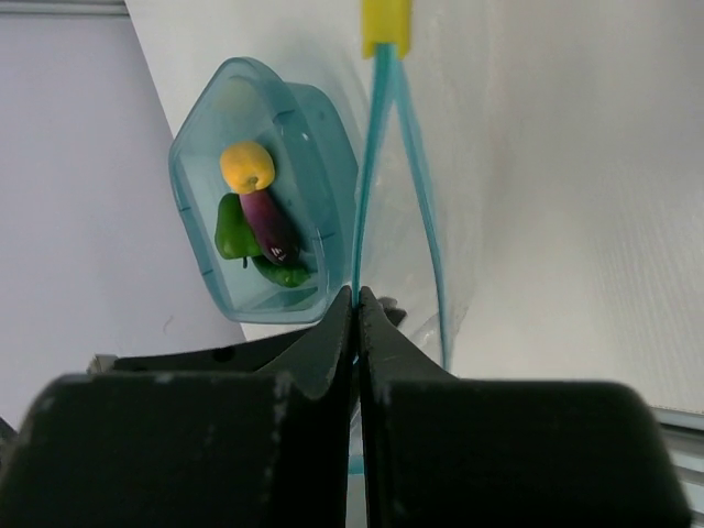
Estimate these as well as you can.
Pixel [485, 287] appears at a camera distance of 14 inches.
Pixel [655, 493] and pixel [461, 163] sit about 13 inches from each other.
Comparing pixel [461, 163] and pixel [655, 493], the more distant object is pixel [461, 163].
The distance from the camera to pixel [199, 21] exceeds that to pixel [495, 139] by 12 inches.
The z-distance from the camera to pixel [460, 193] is 14 inches.
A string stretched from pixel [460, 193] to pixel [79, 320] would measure 28 inches.
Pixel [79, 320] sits 29 inches from the camera.
